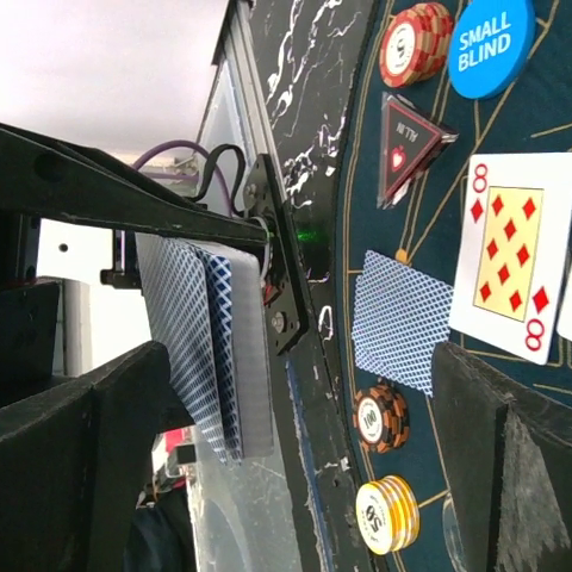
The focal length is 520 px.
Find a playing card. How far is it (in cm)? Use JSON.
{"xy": [521, 185], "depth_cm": 22.7}
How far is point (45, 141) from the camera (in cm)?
16.8
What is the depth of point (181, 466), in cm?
85.3
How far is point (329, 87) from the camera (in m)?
0.399
